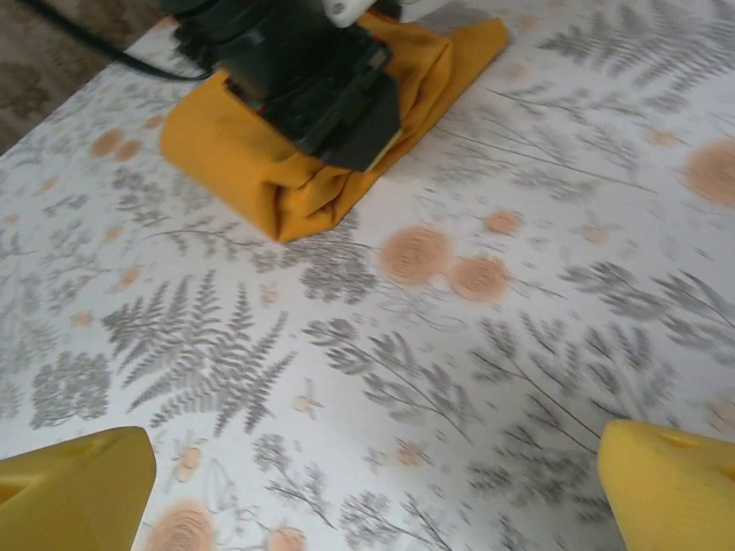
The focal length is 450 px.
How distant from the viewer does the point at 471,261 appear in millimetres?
250

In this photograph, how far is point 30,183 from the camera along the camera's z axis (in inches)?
17.60

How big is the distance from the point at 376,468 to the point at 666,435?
0.489 feet

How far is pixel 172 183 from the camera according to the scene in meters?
0.37

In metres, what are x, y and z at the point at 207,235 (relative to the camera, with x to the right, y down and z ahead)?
(-0.119, -0.029, 0.326)

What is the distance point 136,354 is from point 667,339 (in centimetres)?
29.9

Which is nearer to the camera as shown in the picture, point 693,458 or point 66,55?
point 693,458

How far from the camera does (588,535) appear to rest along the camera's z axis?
172 mm

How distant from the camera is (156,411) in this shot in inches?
10.26

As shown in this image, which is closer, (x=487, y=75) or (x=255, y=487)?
(x=255, y=487)

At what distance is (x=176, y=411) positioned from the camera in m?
0.26

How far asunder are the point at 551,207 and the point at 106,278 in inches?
12.43

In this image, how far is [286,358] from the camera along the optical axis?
0.829 ft

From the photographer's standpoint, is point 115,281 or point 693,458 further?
point 115,281

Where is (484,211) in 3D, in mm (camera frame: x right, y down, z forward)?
(67, -37, 264)

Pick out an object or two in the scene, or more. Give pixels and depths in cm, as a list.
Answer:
- mustard t-shirt (231,150): 28.2 cm

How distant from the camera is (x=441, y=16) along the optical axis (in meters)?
0.38

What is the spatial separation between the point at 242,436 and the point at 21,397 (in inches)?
7.07
